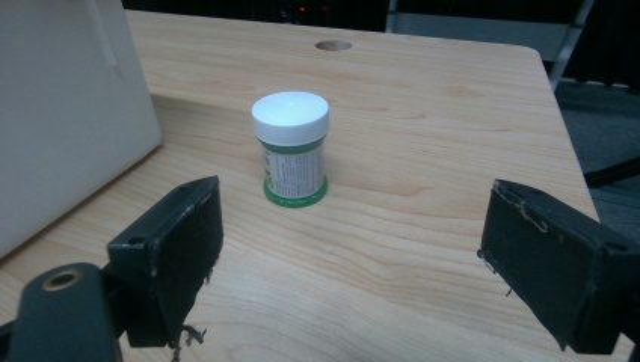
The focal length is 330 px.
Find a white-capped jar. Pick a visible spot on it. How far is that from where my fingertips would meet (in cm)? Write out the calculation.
Where the fingertips would meet: at (345, 199), depth ≈ 11.2 cm
White-capped jar: at (290, 113), depth ≈ 16.6 cm
Forward = object depth - fingertip depth = 16.6 - 11.2 = 5.4 cm
Right of the fingertips ≈ -2.3 cm
Down from the fingertips ≈ -4.0 cm
Distance = √(forward² + right² + down²) = √(5.4² + (-2.3)² + (-4.0)²) = 7.1 cm
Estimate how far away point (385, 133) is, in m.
0.26
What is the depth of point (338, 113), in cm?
28.4
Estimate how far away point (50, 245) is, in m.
0.17
